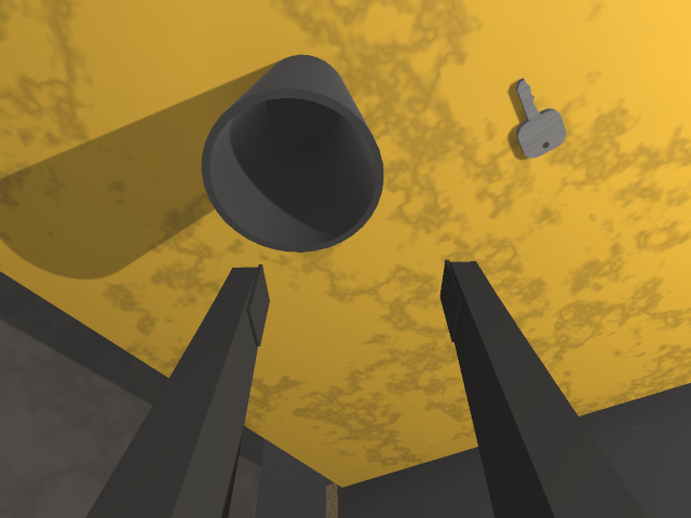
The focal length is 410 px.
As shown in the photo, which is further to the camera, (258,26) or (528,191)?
(528,191)

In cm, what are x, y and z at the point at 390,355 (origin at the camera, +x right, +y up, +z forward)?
(4.0, -8.6, 36.5)

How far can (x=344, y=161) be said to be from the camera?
0.649ft

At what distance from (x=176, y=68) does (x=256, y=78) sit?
40 mm

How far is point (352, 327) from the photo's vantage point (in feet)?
1.112

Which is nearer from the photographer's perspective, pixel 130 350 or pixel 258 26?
pixel 258 26

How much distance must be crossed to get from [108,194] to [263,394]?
0.765 ft

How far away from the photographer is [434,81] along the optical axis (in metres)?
0.217

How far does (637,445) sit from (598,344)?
0.433ft

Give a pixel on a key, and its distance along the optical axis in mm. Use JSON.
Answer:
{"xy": [538, 125], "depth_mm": 231}

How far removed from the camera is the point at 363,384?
0.391 meters

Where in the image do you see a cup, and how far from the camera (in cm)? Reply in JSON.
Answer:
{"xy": [294, 160], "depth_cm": 21.6}

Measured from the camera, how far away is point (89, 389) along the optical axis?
18.38 inches

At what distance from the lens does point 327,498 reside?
2.374 m

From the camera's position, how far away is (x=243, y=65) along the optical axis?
20.9cm

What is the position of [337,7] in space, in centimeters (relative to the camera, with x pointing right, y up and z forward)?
(-0.4, 12.0, 19.4)

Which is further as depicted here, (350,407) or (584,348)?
(350,407)

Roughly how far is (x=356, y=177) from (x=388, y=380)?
261 mm

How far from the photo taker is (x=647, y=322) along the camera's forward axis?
0.348m
